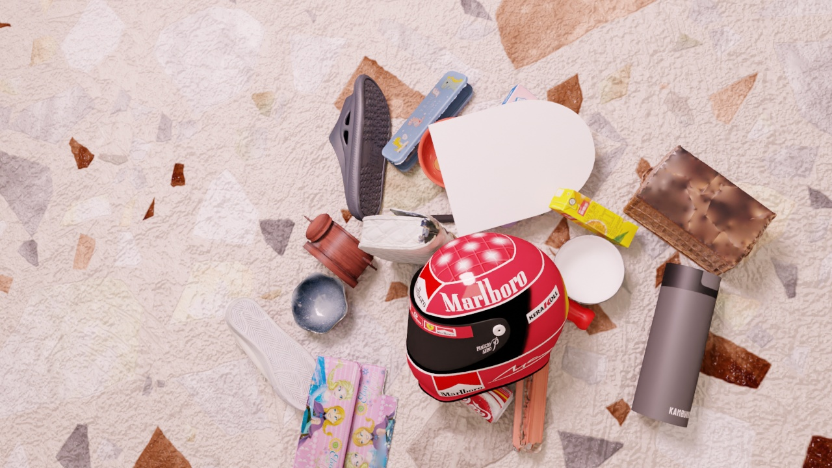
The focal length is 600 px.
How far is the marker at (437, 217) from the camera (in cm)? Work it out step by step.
Edges: (395, 214), (453, 219)
Physical span across the view ~ 10.7 cm
Apparent span = sqrt((453 - 395)**2 + (219 - 214)**2) = 58 px
Distance = focal length * physical span / apparent span = 600 * 10.7 / 58 = 110.7 cm
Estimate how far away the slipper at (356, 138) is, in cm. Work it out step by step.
Edges: (368, 75), (350, 212)
Physical span across the view ~ 25.5 cm
Apparent span = sqrt((368 - 350)**2 + (212 - 75)**2) = 138 px
Distance = focal length * physical span / apparent span = 600 * 25.5 / 138 = 110.9 cm
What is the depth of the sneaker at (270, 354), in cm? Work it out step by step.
Edges: (226, 307), (309, 389)
Physical span across the view ~ 21.2 cm
Apparent span = sqrt((309 - 226)**2 + (389 - 307)**2) = 117 px
Distance = focal length * physical span / apparent span = 600 * 21.2 / 117 = 108.7 cm
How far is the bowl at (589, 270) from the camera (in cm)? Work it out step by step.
Edges: (555, 265), (624, 265)
Physical span across the view ~ 11.4 cm
Apparent span = 624 - 555 = 69 px
Distance = focal length * physical span / apparent span = 600 * 11.4 / 69 = 99.1 cm
